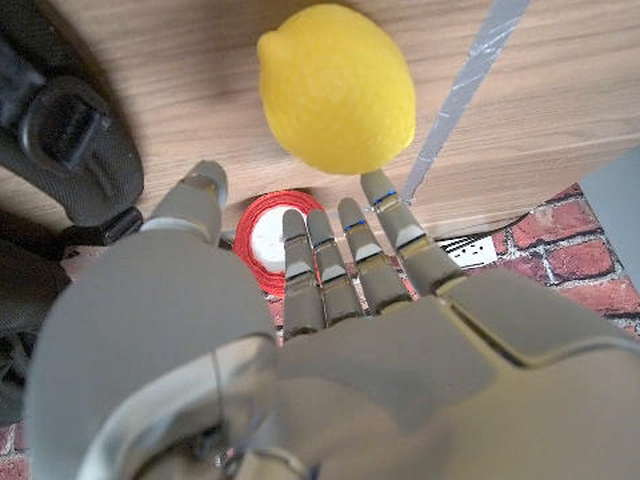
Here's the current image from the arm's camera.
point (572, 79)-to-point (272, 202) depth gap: 7cm
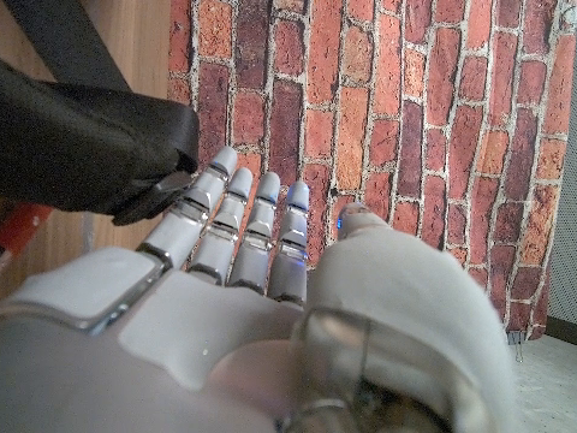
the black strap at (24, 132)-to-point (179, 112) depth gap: 6cm
